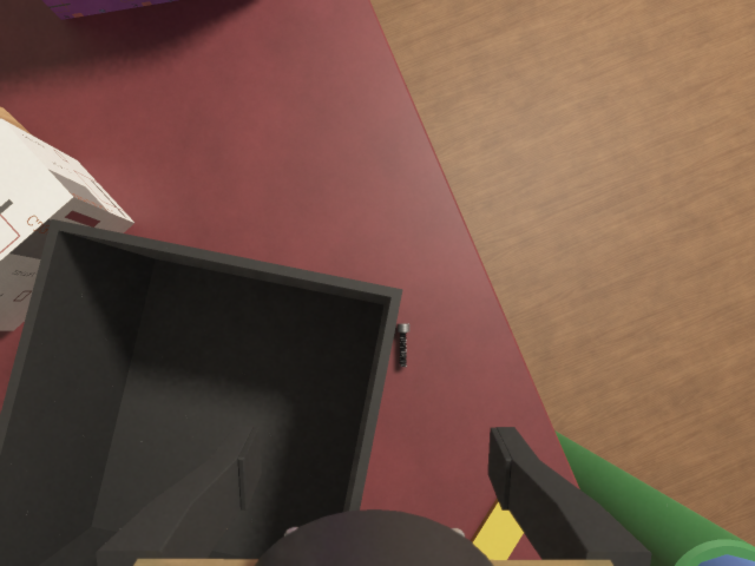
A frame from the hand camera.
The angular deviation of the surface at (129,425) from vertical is 90°.
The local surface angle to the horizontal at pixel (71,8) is 90°.
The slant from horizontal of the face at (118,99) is 0°.
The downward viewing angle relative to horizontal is 85°.
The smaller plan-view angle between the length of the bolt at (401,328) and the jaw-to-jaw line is 90°.
